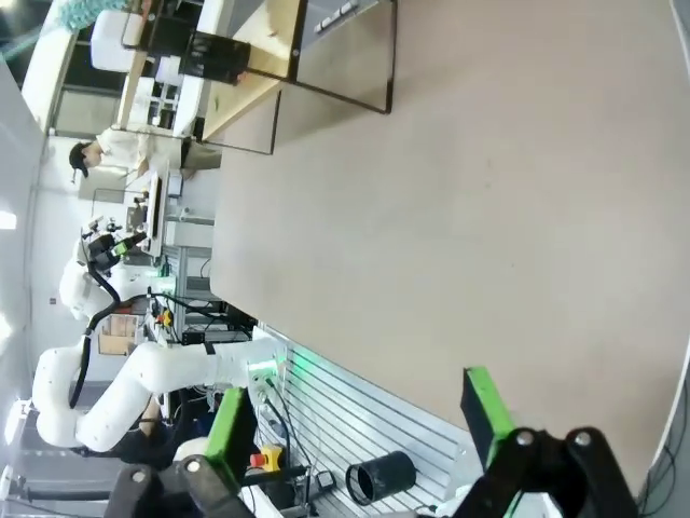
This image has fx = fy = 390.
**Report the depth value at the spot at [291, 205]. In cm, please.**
Around 75 cm.

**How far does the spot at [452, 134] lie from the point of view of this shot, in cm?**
Around 42 cm.

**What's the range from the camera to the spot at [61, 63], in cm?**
Around 344 cm.

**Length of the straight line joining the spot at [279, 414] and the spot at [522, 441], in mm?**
Around 1010 mm.

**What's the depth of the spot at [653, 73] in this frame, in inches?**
Around 9 in.

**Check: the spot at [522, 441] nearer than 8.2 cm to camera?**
Nope.

